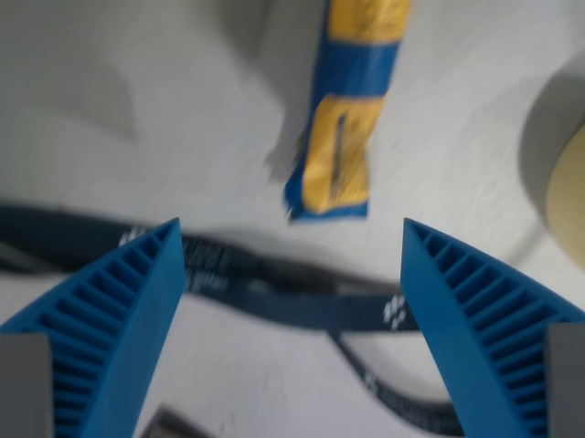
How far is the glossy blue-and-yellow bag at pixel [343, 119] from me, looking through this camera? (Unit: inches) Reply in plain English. The camera sees the glossy blue-and-yellow bag at pixel [343, 119] at a depth of 8.8 inches.
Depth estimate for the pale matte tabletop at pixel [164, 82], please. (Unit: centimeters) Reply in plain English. The camera sees the pale matte tabletop at pixel [164, 82] at a depth of 24.9 centimeters.
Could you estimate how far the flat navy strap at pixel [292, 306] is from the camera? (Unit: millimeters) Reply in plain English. The flat navy strap at pixel [292, 306] appears at a camera distance of 273 millimeters.
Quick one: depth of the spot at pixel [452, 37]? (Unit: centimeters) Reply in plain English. The z-distance from the camera to the spot at pixel [452, 37] is 24.4 centimeters.
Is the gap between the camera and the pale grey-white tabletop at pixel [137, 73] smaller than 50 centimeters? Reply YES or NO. YES
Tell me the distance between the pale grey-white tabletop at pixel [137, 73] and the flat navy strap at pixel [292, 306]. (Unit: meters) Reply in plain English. A string stretched from the pale grey-white tabletop at pixel [137, 73] to the flat navy strap at pixel [292, 306] would measure 0.130 meters.
